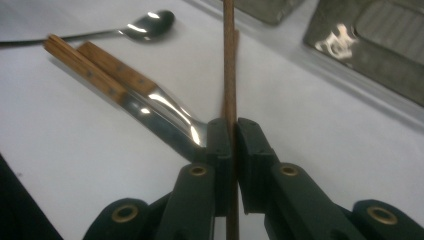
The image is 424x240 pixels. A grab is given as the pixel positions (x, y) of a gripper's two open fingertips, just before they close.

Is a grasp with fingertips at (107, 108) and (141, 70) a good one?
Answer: Yes

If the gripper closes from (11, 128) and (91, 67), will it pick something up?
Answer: No

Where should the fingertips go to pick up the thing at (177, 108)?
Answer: [[96, 107], [143, 67]]

